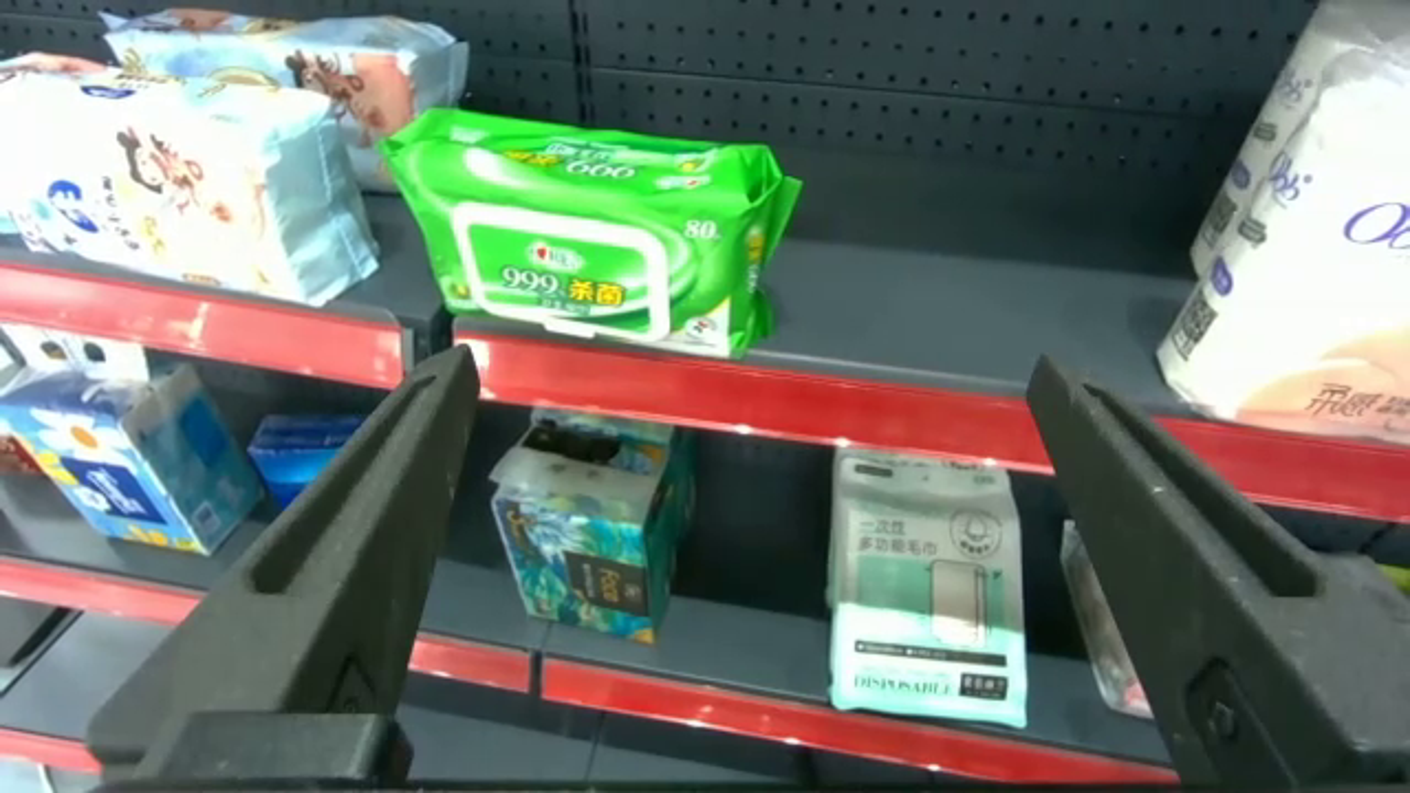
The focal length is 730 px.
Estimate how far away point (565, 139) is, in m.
0.383
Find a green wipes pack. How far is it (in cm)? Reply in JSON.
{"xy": [595, 221], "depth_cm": 34.8}
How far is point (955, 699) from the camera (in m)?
0.646
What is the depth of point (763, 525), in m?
0.859
